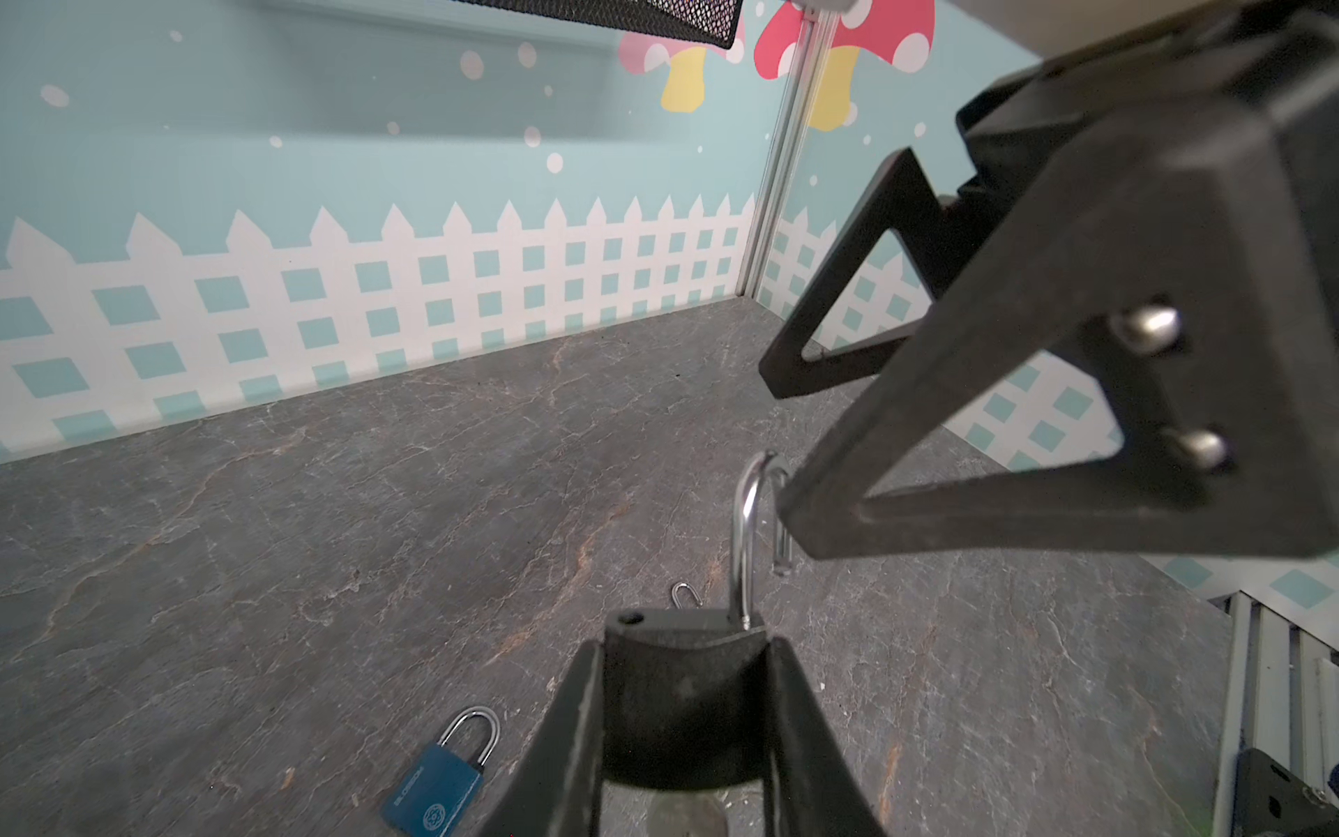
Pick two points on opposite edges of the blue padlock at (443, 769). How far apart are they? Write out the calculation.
Actual size ≈ 3.5 cm
Edges: (424, 754), (474, 793)
Size in the image = √((474 - 424)² + (793 - 754)²) = 63 px
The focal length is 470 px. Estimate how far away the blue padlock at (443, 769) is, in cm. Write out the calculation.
Distance from the camera = focal length · actual size / size in the image = 470 · 3.5 / 63 = 26.1 cm
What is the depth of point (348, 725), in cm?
27.8
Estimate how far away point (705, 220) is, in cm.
75.7
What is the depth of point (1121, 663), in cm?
40.4
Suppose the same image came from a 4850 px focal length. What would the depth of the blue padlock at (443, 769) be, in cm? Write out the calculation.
Distance from the camera = focal length · actual size / size in the image = 4850 · 3.5 / 63 = 269.4 cm
